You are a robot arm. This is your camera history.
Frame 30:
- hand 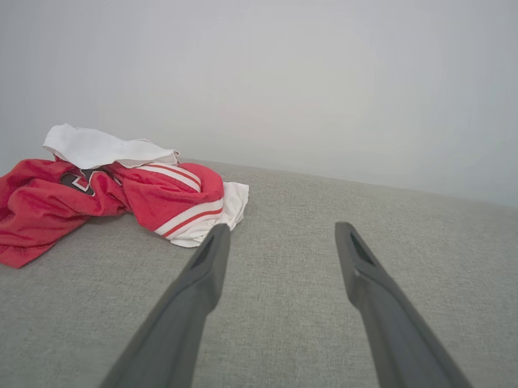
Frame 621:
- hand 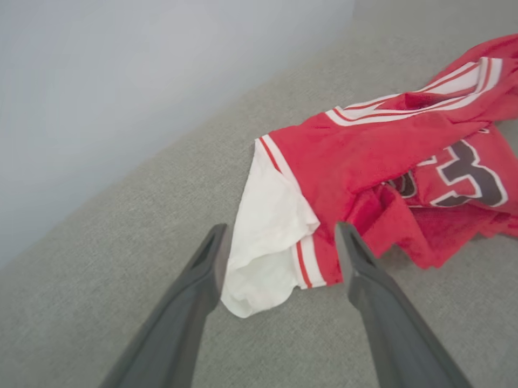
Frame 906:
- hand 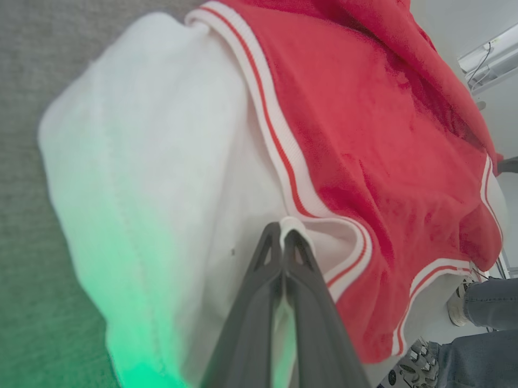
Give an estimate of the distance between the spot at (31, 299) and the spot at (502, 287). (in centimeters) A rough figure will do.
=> The Euclidean distance from the spot at (31, 299) to the spot at (502, 287) measures 119 cm.
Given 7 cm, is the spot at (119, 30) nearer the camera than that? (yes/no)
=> no
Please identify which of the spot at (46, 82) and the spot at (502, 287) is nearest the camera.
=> Between the spot at (46, 82) and the spot at (502, 287), the lens is nearest to the spot at (46, 82).
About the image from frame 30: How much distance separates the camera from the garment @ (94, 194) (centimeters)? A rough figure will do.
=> The camera is separated from the garment @ (94, 194) by 30 cm.
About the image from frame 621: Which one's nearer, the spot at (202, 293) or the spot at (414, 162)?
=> Of the spot at (202, 293) and the spot at (414, 162), the shallower in depth is the spot at (202, 293).
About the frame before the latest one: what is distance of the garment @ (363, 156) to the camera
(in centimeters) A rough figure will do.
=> In camera coordinates, the garment @ (363, 156) has a depth of 20 cm.
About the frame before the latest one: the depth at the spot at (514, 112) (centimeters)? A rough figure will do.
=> The z-distance from the camera to the spot at (514, 112) is 21 cm.
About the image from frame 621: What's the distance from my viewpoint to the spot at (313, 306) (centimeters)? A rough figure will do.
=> The distance from the camera to the spot at (313, 306) is 19 cm.
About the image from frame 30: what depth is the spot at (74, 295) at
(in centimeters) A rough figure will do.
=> The spot at (74, 295) appears at a camera distance of 22 cm.
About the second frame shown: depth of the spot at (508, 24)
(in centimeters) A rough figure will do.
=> The spot at (508, 24) sits 36 cm from the camera.
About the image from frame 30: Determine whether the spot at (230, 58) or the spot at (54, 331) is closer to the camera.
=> Between the spot at (230, 58) and the spot at (54, 331), the one closer to the camera is the spot at (54, 331).
